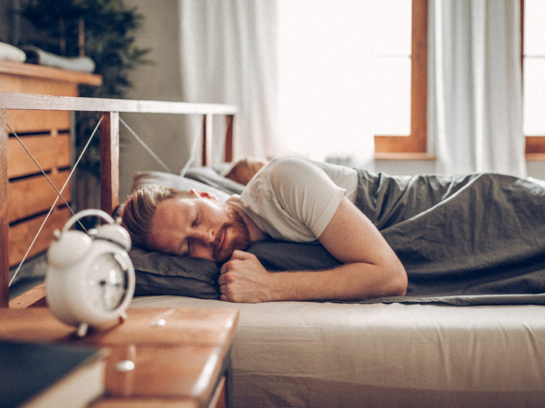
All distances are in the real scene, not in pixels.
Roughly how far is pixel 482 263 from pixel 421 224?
17 centimetres

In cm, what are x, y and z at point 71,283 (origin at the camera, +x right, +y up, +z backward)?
(-21, -8, -56)

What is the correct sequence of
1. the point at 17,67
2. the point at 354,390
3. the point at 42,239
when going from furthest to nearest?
the point at 42,239
the point at 17,67
the point at 354,390

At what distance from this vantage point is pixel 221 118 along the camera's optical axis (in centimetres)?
286

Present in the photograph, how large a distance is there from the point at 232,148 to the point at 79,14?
3.26ft

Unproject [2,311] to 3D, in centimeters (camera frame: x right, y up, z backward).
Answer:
(-35, -14, -69)

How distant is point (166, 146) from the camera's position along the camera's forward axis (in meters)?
2.98

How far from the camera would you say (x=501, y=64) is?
2763mm

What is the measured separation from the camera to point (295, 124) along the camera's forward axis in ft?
9.23

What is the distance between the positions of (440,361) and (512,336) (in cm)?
15

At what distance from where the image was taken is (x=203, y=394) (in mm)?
466

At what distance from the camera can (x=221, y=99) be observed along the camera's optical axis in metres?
2.84

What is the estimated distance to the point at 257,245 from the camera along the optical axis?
1261mm

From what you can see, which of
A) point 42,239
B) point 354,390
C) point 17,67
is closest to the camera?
point 354,390

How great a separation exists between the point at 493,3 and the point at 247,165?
1.74 metres

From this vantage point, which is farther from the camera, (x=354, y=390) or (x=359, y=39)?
(x=359, y=39)

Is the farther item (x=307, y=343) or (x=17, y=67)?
(x=17, y=67)

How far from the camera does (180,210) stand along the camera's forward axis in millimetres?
1157

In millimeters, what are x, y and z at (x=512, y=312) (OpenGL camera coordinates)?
(494, -224, -1083)

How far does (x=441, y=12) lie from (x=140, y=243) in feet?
7.23

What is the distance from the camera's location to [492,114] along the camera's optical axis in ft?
9.12

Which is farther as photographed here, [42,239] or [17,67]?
[42,239]

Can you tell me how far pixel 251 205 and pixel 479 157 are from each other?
73.9 inches
